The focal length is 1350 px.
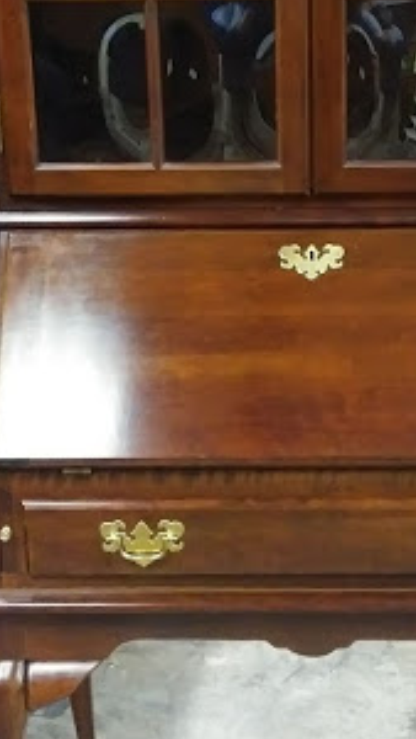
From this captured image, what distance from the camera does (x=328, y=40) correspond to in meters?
1.31

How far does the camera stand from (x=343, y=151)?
4.44 ft

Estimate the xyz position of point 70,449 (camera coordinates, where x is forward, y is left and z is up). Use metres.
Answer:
(1.33, 0.13, -0.08)

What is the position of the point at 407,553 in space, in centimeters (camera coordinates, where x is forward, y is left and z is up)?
(134, -20, -18)

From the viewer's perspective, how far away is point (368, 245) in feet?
4.50

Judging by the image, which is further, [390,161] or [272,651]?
[272,651]

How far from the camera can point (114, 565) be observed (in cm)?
138

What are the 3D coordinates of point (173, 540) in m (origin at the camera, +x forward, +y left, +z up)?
(1.36, 0.03, -0.17)

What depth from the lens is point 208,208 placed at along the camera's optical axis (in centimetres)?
139

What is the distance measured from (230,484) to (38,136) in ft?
1.32

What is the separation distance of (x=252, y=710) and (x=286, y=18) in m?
1.22

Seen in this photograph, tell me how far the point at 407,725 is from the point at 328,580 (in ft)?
2.75

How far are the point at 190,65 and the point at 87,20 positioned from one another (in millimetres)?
112

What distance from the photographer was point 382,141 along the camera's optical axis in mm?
1370

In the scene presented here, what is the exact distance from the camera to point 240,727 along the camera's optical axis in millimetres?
2114

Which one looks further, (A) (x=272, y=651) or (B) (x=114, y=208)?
(A) (x=272, y=651)

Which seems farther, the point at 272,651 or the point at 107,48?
the point at 272,651

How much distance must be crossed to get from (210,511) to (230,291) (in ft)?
0.72

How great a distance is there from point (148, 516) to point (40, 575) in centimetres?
13

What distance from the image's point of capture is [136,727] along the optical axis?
2.13m

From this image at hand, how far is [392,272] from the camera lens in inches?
53.8
